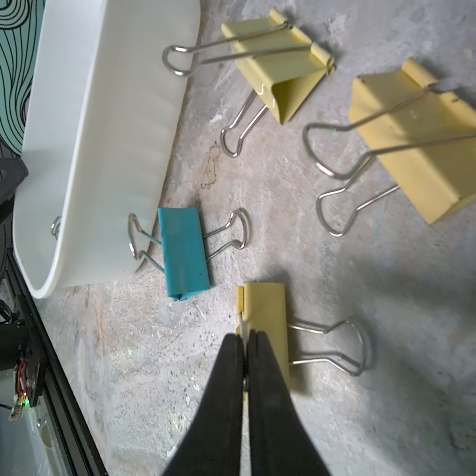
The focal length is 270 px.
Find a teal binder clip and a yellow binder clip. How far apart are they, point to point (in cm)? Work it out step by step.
Teal binder clip: pixel (187, 276), depth ~ 15.3 cm
Yellow binder clip: pixel (446, 162), depth ~ 8.1 cm
Gap across the image ~ 10.1 cm
Depth gap = 15.3 - 8.1 = 7.2 cm
Total distance = sqrt(gap across the image**2 + depth gap**2) = sqrt(10.1**2 + 7.2**2) = 12.4 cm
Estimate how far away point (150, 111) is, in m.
0.174
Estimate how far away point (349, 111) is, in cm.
11.3
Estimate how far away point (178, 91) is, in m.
0.188
